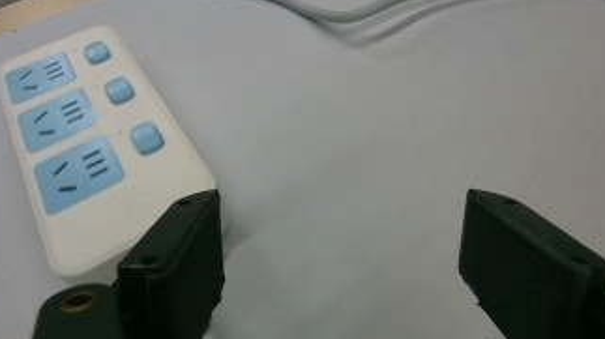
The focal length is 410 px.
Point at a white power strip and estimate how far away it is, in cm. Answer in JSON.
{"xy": [111, 163], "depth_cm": 18.1}
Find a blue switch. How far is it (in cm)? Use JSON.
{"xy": [145, 135], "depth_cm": 19.0}
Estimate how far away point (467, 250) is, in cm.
9.6
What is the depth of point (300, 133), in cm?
22.5
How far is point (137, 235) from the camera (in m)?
0.158
